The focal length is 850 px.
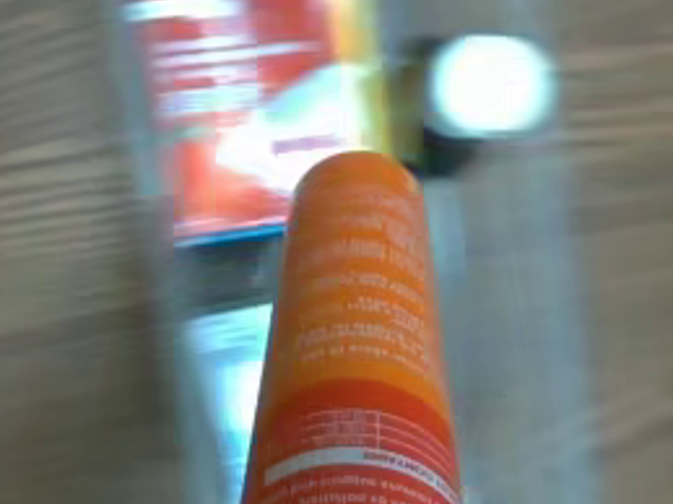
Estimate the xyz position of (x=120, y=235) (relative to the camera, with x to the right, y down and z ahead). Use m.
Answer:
(-0.091, -0.007, 0.362)

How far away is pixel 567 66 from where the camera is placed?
388 mm

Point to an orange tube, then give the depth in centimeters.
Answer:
(346, 385), 10.0 centimeters

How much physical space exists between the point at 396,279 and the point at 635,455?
1.059 ft

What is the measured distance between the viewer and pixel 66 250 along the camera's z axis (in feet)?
1.178

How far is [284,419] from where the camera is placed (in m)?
0.099

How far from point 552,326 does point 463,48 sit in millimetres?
171

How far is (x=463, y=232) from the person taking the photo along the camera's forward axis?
38.3cm

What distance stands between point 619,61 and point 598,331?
0.406ft

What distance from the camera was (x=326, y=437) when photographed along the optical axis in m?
0.093

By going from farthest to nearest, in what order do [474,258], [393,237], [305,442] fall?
[474,258] → [393,237] → [305,442]

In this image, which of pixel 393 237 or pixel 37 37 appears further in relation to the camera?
pixel 37 37

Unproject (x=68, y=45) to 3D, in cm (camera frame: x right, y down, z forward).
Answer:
(-11.0, -8.4, 35.7)

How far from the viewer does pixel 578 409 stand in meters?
0.394

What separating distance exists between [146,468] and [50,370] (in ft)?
0.196

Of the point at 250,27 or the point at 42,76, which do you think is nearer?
the point at 250,27

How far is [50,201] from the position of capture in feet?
1.173

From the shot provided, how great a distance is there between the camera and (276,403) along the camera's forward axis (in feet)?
0.338
